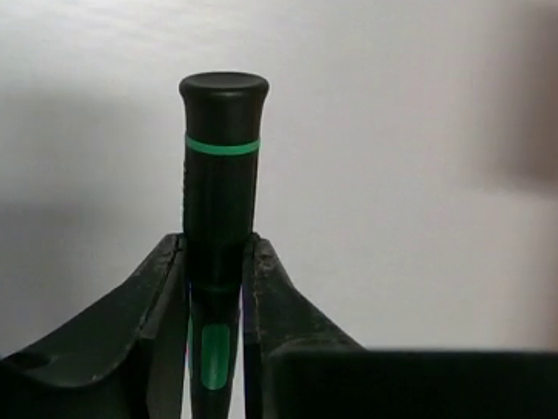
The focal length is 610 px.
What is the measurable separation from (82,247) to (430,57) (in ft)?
0.551

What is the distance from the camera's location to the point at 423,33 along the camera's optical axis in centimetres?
26.3

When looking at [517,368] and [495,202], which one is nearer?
[517,368]

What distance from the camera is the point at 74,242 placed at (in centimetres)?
21.8

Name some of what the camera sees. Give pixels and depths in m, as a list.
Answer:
- small thin dark-handled screwdriver (221, 162): 0.124 m

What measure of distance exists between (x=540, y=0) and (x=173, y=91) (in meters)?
0.185

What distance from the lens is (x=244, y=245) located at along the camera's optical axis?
0.448ft

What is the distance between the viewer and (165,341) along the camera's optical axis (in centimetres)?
9.4

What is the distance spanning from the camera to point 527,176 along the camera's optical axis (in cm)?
31.4

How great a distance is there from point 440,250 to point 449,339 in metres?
0.052

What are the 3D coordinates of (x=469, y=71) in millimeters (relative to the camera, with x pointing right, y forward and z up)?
(87, 280, 63)

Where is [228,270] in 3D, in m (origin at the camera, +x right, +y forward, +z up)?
(-0.011, 0.138, -0.014)

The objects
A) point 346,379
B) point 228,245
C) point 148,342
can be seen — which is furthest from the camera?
point 228,245

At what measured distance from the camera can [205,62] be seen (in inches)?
8.75

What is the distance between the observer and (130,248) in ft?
0.749

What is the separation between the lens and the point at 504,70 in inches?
11.39

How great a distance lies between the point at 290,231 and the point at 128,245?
0.069 metres

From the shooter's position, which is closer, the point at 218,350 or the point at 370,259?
the point at 218,350
